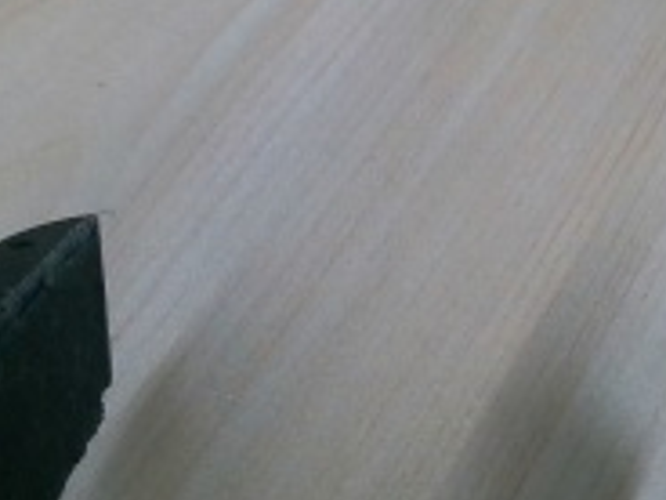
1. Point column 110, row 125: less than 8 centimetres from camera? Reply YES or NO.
NO
